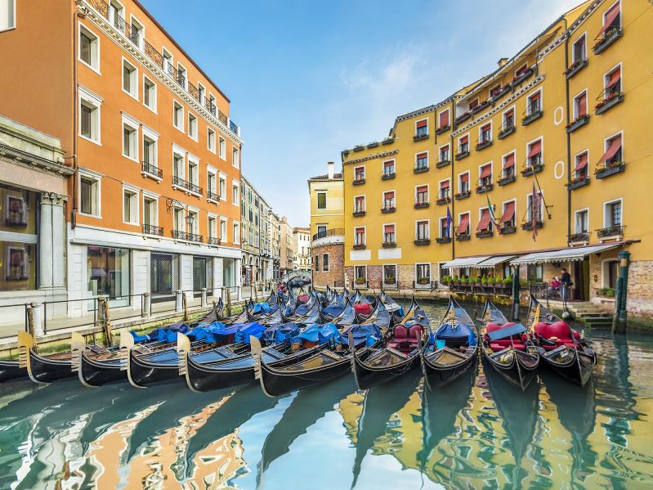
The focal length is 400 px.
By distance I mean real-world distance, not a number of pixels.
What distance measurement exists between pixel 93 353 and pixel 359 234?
20.9 m

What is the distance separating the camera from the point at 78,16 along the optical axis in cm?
1183

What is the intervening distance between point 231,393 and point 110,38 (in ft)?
40.5

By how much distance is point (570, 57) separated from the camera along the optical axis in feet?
51.8

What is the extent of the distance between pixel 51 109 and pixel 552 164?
59.0 ft

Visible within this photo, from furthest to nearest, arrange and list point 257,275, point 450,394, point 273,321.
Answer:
point 257,275
point 273,321
point 450,394

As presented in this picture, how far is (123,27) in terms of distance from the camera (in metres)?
13.9

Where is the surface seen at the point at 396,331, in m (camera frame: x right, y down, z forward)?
(1.51, 1.87, 8.79)

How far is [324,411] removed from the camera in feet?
21.8

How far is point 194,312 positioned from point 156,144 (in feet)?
22.7

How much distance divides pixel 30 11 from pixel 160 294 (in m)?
10.0

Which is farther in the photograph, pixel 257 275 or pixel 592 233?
pixel 257 275

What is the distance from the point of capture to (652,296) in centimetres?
1182

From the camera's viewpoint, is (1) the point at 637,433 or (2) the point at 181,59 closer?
(1) the point at 637,433

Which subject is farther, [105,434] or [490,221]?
[490,221]

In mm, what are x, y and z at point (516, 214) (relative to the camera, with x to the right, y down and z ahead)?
(8752, -1389, 18799)

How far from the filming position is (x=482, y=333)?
9818 mm

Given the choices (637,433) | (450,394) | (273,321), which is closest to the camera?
(637,433)

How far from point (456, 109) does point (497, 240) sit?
8.47 metres

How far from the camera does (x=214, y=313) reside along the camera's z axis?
11460mm

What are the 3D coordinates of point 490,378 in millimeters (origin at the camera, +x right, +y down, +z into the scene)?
(3249, 2640, 8082)

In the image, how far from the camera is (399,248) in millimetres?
25460

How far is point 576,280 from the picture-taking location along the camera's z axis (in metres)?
15.6
